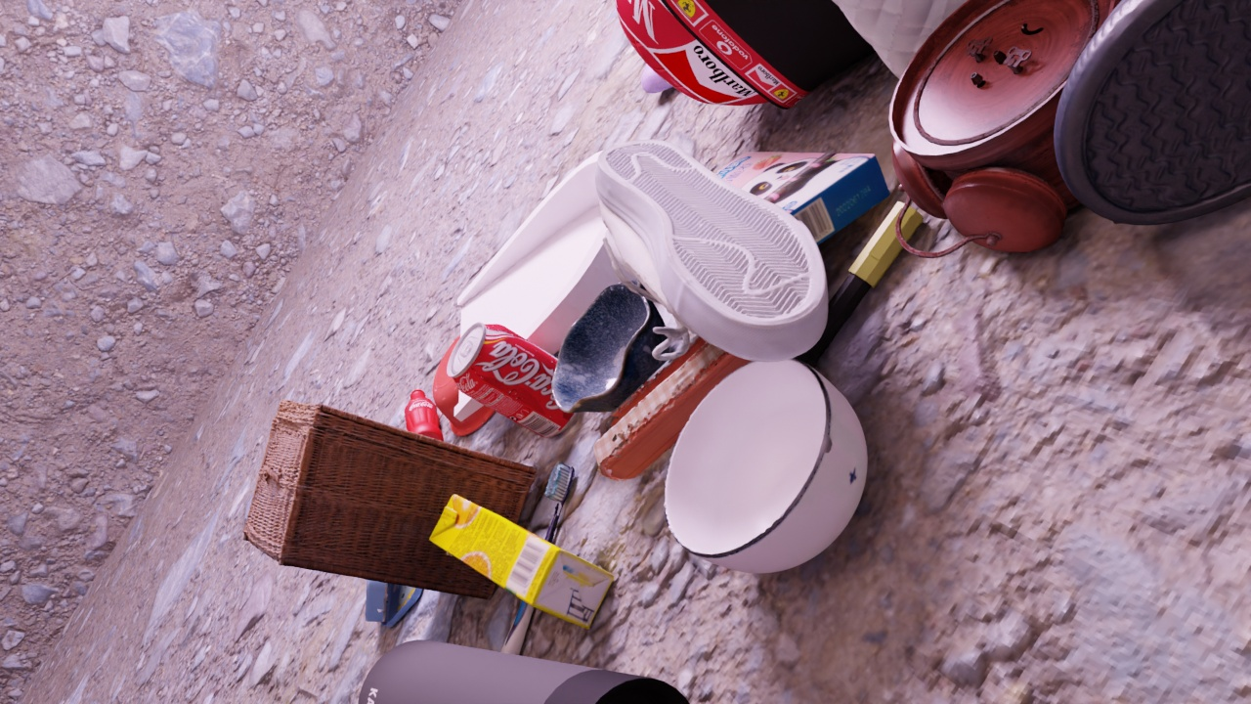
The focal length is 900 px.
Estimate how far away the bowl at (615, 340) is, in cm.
67.7
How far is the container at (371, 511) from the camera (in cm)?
70.6
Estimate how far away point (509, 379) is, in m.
0.711
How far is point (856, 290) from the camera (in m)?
0.525
